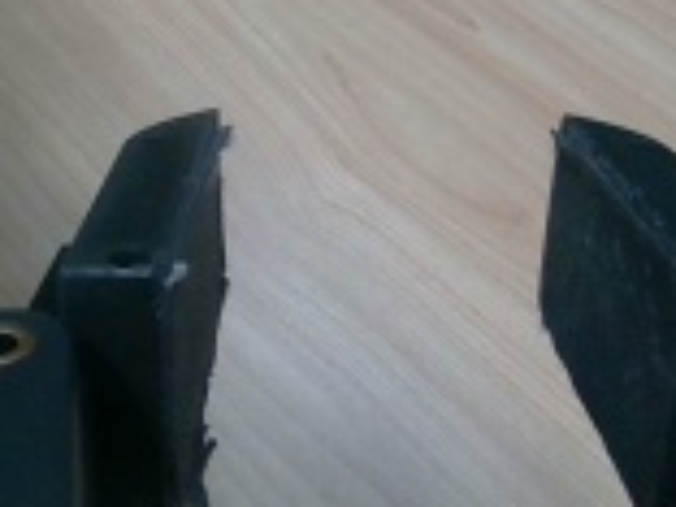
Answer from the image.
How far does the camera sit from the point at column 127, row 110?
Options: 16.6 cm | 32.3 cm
32.3 cm
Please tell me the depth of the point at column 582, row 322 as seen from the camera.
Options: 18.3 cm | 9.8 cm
9.8 cm
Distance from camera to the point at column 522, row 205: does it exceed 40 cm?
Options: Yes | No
No
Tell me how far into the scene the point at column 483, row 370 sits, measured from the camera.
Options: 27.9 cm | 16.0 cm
27.9 cm
